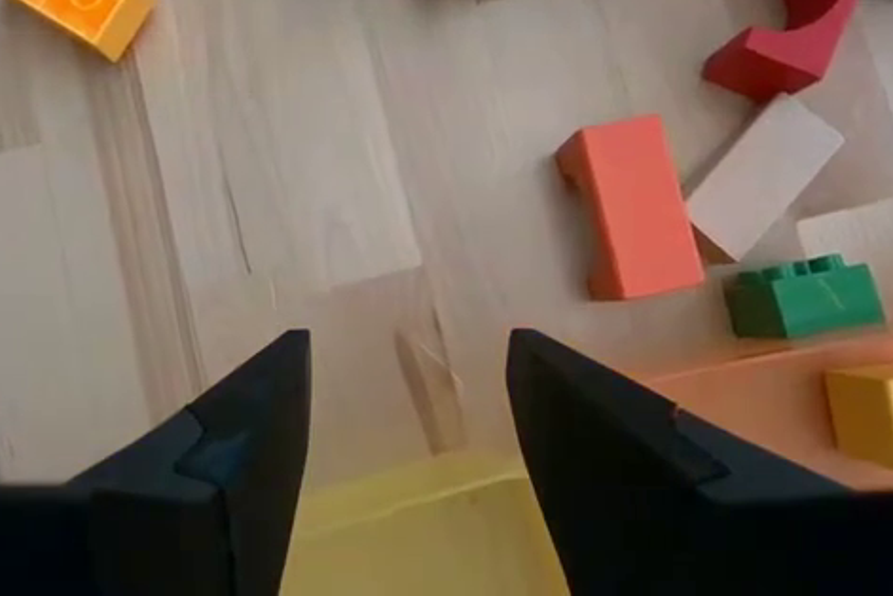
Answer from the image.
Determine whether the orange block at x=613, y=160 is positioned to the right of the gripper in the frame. Yep
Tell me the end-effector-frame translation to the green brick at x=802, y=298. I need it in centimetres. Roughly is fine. 13 to the right, 3 down, 9 forward
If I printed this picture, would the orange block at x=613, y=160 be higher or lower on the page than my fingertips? Higher
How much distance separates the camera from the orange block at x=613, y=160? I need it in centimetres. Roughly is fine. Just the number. 21
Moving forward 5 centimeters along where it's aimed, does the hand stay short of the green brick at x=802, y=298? Yep
